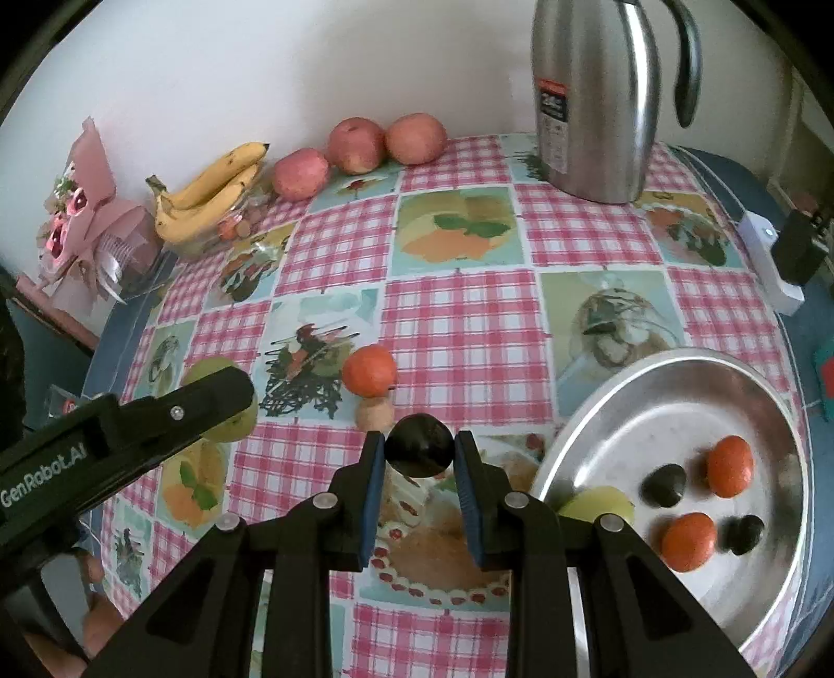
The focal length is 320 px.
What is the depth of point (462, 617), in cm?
14.6
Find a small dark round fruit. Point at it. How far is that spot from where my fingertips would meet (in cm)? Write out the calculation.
Where the fingertips would meet: pixel (418, 446), depth ≈ 12.9 cm
Small dark round fruit: pixel (419, 443), depth ≈ 11.3 cm
Forward = object depth − fingertip depth = 11.3 − 12.9 = -1.6 cm
Right of the fingertips ≈ 0.0 cm
Down from the fingertips ≈ -0.6 cm
Distance = √(forward² + right² + down²) = √((-1.6)² + 0.0² + (-0.6)²) = 1.7 cm
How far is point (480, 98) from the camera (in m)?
0.30
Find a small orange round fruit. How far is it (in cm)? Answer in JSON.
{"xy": [368, 368], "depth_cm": 20.1}
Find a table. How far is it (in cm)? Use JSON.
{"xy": [465, 313], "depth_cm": 23.5}
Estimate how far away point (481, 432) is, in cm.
19.5
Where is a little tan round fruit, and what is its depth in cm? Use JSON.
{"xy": [373, 414], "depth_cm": 19.7}
